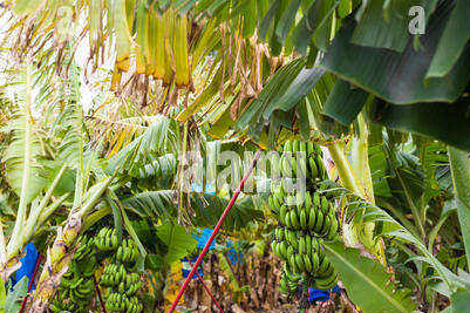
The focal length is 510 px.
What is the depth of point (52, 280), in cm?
402.5
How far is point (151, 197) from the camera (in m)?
4.914
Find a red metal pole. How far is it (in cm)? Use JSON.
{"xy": [204, 250], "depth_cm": 295.8}
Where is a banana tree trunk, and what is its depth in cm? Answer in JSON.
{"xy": [49, 279], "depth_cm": 403.5}
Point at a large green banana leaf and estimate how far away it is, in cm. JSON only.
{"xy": [370, 286], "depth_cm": 247.7}
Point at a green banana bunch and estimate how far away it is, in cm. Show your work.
Pixel: (302, 219)
Edges: (299, 141), (310, 285)
Span in the image = sqrt((310 - 299)**2 + (285 - 141)**2) = 144 px
Physical span ~ 88.0 cm
Depth = focal length * physical span / span in the image = 510 * 88.0 / 144 = 311.7 cm
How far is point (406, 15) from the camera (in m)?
1.817
